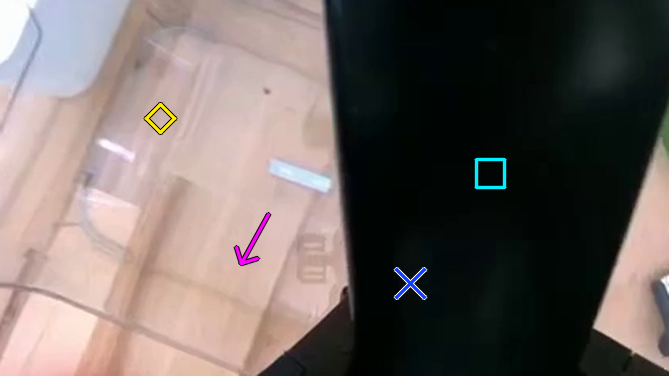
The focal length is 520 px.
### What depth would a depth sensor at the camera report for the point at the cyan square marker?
5.4 cm.

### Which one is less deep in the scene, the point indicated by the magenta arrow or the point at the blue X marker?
The point at the blue X marker.

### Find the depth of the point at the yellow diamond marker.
34.2 cm.

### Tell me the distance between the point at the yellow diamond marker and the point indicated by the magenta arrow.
10.3 cm.

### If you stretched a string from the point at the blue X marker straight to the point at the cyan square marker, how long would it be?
1.8 cm.

